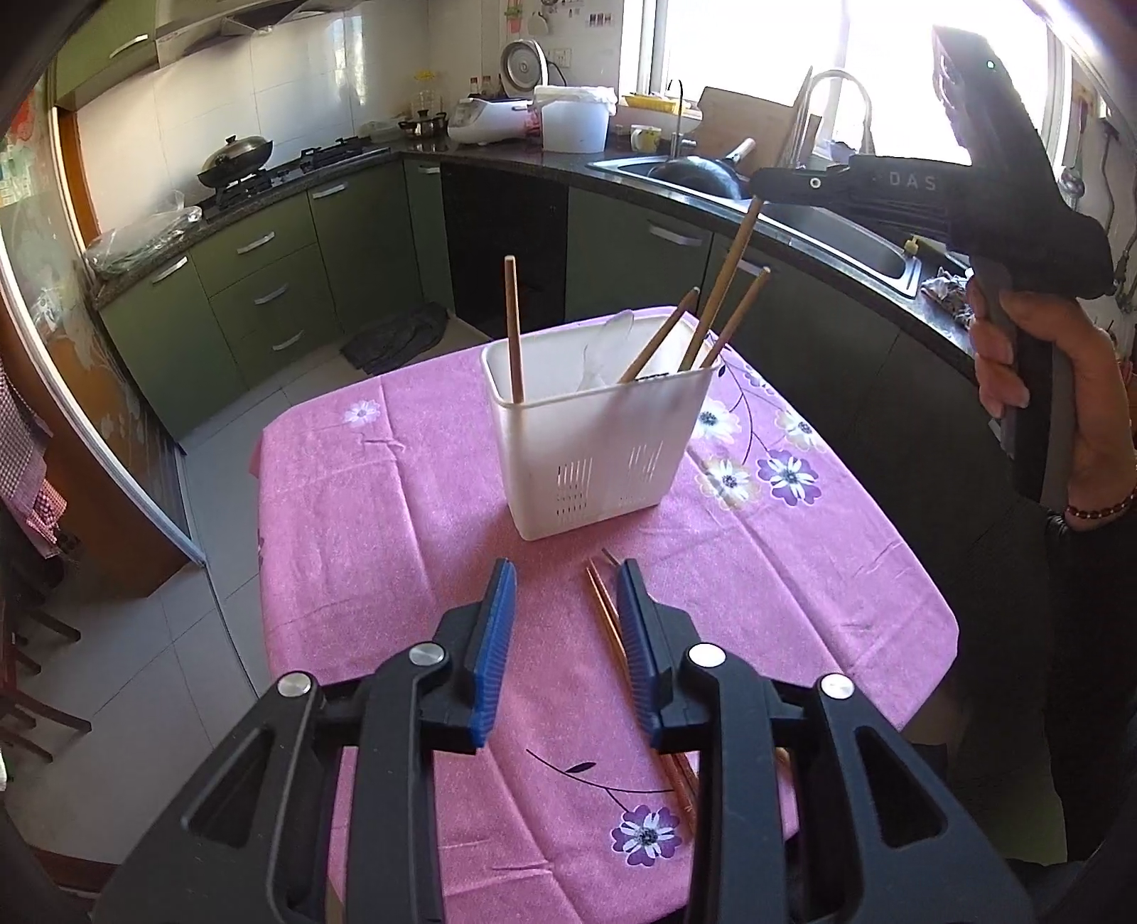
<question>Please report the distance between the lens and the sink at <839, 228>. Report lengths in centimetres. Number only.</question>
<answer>83.4</answer>
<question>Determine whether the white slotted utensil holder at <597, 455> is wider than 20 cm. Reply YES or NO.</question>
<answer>NO</answer>
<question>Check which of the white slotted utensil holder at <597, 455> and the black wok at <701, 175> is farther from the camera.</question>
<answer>black wok</answer>
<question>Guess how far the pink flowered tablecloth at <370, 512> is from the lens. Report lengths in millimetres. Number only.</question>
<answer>368</answer>
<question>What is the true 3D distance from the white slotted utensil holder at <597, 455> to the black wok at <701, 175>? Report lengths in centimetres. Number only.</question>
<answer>94.4</answer>
